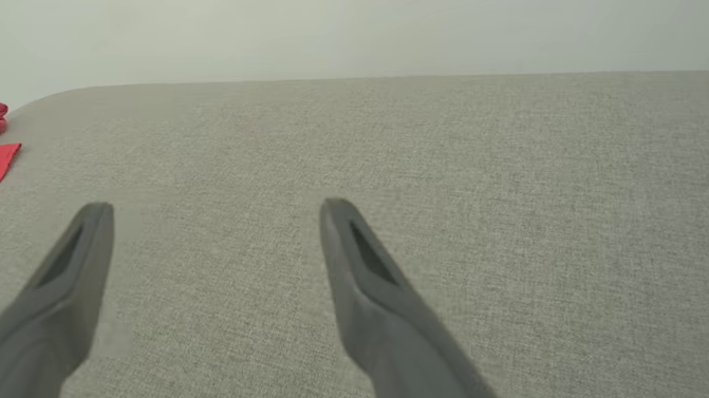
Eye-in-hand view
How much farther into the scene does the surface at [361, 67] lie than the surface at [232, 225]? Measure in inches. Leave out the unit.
14.1
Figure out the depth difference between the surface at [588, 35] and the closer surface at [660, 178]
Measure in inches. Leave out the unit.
11.3
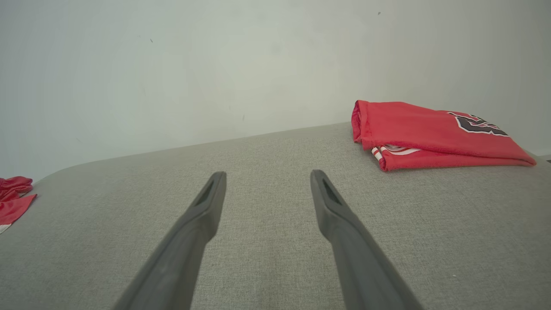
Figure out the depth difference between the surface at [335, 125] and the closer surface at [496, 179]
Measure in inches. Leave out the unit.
8.8
